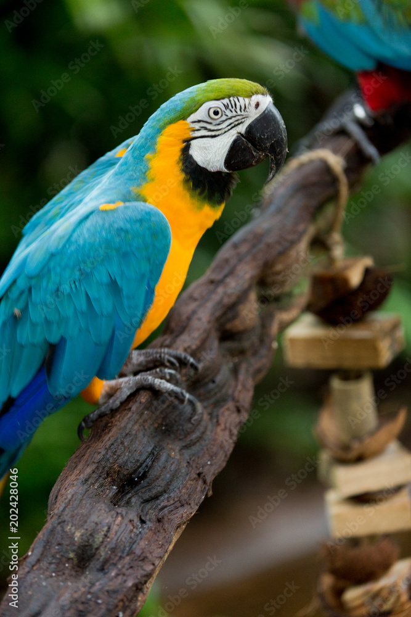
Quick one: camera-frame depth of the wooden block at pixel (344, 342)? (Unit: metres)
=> 0.76 m
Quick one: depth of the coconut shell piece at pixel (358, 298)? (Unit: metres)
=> 0.76 m
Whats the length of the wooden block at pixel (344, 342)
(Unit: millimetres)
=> 115 mm
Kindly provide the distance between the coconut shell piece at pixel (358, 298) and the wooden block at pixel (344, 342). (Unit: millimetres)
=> 45 mm
